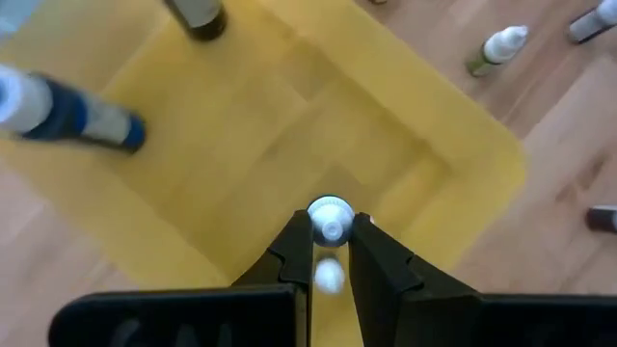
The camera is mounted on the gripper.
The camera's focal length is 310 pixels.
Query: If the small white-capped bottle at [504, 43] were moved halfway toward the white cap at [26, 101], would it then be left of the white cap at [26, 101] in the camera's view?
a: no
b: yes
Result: a
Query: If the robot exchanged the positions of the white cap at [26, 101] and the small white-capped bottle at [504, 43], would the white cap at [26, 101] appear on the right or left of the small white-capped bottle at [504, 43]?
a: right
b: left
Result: a
